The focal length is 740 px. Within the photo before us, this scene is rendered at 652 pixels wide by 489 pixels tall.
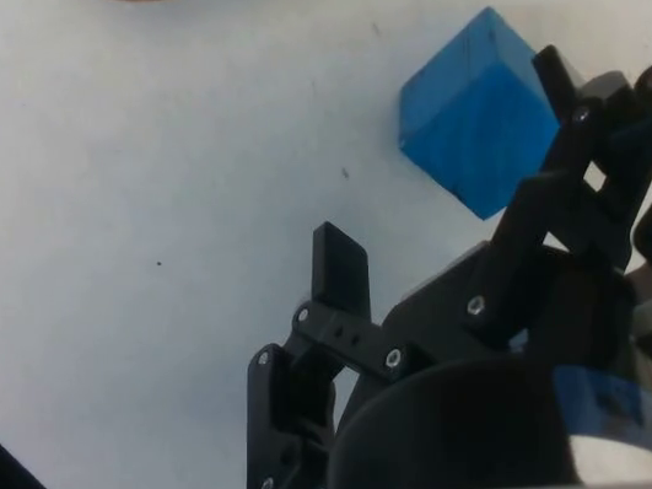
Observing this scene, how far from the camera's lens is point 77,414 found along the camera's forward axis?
0.47 meters

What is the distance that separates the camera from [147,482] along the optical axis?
51.1 cm

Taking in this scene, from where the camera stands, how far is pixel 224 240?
0.37 m

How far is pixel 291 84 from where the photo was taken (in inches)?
12.47

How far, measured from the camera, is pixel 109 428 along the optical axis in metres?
0.48

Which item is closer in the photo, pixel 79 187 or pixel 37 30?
pixel 37 30

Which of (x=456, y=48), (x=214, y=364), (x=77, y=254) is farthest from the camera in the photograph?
(x=214, y=364)

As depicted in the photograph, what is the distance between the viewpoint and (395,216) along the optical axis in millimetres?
355

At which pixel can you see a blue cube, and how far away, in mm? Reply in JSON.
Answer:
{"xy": [478, 112], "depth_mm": 260}

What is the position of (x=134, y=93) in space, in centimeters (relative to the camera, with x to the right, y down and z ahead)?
(-8.2, -6.5, 32.7)

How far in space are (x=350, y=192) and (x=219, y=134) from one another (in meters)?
0.07

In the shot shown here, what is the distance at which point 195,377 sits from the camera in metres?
0.44

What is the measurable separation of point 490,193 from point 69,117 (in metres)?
0.19

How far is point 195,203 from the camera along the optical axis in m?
0.36

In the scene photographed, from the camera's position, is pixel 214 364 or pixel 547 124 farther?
pixel 214 364

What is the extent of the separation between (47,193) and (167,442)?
19.4 centimetres

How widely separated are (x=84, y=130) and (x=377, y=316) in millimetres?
171

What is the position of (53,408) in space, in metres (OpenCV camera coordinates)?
(-0.168, 0.101, 0.469)
